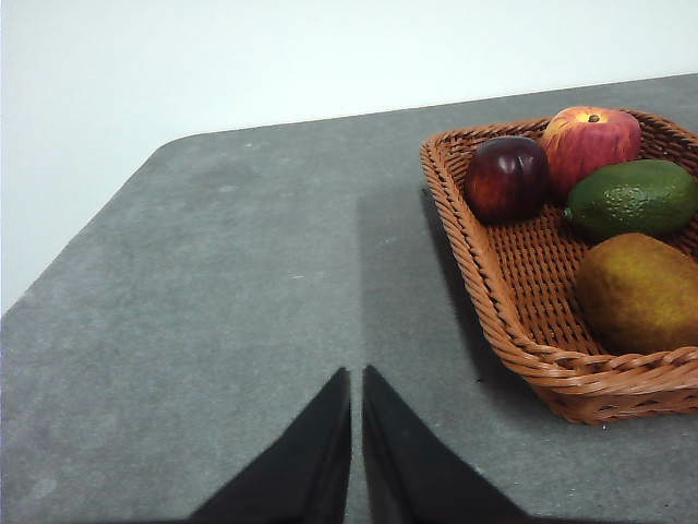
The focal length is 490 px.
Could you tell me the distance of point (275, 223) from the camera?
458mm

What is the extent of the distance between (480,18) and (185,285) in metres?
0.521

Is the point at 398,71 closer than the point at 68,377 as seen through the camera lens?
No

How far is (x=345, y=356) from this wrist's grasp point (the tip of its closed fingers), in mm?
179

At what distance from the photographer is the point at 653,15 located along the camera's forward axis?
2.164ft

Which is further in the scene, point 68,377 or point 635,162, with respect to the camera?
point 635,162

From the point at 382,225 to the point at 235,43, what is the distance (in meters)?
0.387

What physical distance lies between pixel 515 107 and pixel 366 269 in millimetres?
407

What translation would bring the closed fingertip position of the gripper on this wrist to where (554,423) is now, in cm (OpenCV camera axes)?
(9.6, 4.9, 12.1)

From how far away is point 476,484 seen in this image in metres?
0.074

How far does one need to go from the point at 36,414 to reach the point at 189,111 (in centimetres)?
51.4

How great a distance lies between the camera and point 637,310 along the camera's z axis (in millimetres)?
240

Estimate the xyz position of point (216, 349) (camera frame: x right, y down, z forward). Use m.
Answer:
(-0.090, 0.056, 0.318)

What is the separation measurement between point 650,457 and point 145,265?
37.5 cm

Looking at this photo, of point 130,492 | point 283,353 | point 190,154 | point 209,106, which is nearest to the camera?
point 130,492

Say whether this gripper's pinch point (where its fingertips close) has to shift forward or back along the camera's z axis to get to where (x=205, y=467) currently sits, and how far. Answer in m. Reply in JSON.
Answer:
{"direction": "forward", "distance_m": 0.122}

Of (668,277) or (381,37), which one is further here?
(381,37)

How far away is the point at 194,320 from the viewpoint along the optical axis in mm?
346

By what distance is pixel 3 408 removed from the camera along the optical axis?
0.964ft

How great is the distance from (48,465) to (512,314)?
245 millimetres

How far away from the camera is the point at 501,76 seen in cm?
69.5

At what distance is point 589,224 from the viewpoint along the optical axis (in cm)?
33.2

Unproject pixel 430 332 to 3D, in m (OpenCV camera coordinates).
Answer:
(0.045, 0.044, 0.308)

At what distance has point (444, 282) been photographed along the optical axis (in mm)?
351

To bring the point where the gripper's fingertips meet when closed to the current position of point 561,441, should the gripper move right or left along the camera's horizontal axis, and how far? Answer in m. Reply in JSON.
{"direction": "right", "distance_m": 0.095}

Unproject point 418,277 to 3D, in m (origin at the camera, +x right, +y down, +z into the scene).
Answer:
(0.044, 0.011, 0.358)

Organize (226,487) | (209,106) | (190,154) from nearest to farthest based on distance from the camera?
(226,487)
(190,154)
(209,106)
